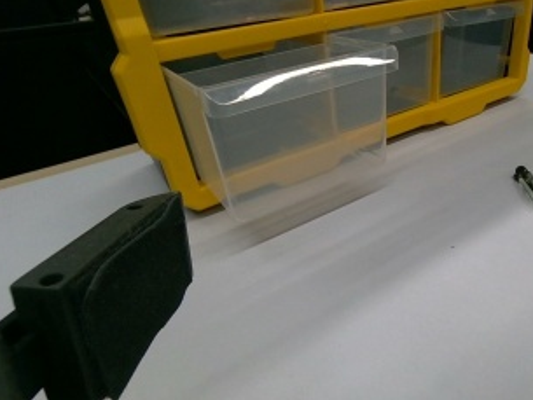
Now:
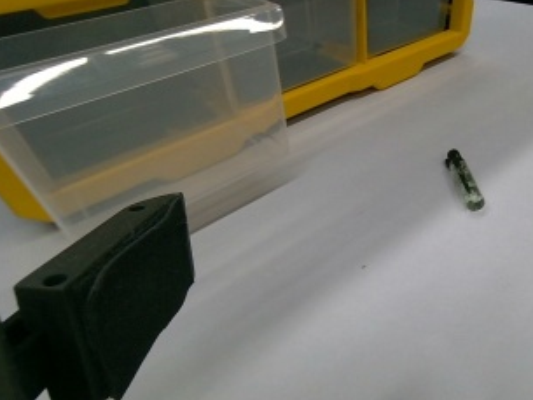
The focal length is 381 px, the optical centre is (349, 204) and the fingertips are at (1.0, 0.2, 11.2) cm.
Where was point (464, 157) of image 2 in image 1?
[531, 171]
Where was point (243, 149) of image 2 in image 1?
[340, 164]
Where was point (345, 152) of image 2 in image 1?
[425, 170]
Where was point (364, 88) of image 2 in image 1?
[436, 122]
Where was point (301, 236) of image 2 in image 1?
[395, 227]
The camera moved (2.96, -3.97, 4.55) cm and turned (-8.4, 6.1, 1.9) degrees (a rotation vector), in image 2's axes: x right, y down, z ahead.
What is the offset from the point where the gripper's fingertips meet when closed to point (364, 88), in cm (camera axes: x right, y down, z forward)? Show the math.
Match in image 1: (436, 122)
Lens distortion: small
With the camera's turn undone = (436, 122) rotated by (8.4, -6.1, -1.9) degrees = (393, 61)
Parallax in x = 393 - 364 = 29 px
Pixels from centre = 393 - 349 = 44 px
Depth = (focal length · move right - pixels from centre · move ahead) / parallax = (381 · 2.96 - 44 · 4.55) / 29 = (1127.76 - 200.2) / 29 = 927.56 / 29 = 32.0 cm
Right of the camera = (x - centre x) · depth / focal length = (364 - 349) · 32.0 / 381 = 1.3 cm
Down from the camera = (y - centre y) · depth / focal length = (88 - 204) · 32.0 / 381 = -9.7 cm
From the fingertips = (right, down, depth) - fingertips = (1.3, -9.7, 32.0) - (1.0, 0.2, 11.2) = (0.3, -9.9, 20.8) cm
Between the fingers? no
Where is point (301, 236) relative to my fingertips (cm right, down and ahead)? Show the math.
Match in image 1: (395, 227)
Lens distortion: small
With the camera's turn undone = (395, 227) rotated by (8.4, -6.1, -1.9) degrees = (354, 170)
Parallax in y = 170 - 236 = -66 px
Pixels from centre = 170 - 204 = -34 px
Depth = (focal length · move down - pixels from centre · move ahead) / parallax = (381 · (-3.97) - (-34) · 4.55) / (-66) = (-1512.57 - (-154.7)) / (-66) = -1357.87 / (-66) = 20.6 cm
Right of the camera = (x - centre x) · depth / focal length = (301 - 349) · 20.6 / 381 = -2.6 cm
Down from the camera = (y - centre y) · depth / focal length = (236 - 204) · 20.6 / 381 = 1.7 cm
From the fingertips = (right, down, depth) - fingertips = (-2.6, 1.7, 20.6) - (1.0, 0.2, 11.2) = (-3.6, 1.5, 9.4) cm
Between the fingers? no
